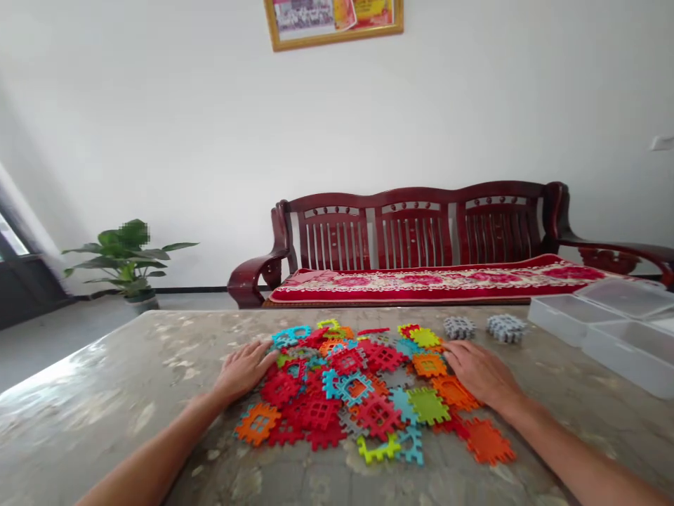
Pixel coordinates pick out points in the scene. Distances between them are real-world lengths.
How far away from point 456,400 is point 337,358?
20.4 centimetres

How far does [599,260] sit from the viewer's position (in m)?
1.061

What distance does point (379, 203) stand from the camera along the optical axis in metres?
1.392

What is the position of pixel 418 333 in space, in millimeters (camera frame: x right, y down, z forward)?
(184, 240, 496)

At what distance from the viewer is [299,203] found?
146.0 cm

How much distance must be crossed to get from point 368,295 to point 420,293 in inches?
8.69

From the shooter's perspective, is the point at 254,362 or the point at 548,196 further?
the point at 548,196

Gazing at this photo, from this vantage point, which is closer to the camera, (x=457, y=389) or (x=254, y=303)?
(x=457, y=389)

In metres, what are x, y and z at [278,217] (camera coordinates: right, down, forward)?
(-0.358, -0.287, 1.361)

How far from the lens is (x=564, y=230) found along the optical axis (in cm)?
123.8

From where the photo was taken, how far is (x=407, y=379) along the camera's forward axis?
379 millimetres

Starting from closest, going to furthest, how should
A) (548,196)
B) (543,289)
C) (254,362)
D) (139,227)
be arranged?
(254,362)
(543,289)
(548,196)
(139,227)

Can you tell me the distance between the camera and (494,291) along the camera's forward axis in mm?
904

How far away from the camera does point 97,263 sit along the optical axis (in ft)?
4.910

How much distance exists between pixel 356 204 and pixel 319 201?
24.2 cm

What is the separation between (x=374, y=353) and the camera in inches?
16.27

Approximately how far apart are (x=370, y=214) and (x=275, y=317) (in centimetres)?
102.5

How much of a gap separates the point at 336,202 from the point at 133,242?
1467 millimetres

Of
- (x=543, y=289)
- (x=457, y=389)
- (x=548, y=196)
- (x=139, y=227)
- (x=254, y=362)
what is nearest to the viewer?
(x=457, y=389)

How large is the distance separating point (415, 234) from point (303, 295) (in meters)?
0.848

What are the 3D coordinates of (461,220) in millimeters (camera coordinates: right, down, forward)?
(771, -268, 1342)

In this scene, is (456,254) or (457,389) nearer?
(457,389)

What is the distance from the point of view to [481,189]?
1.313 metres
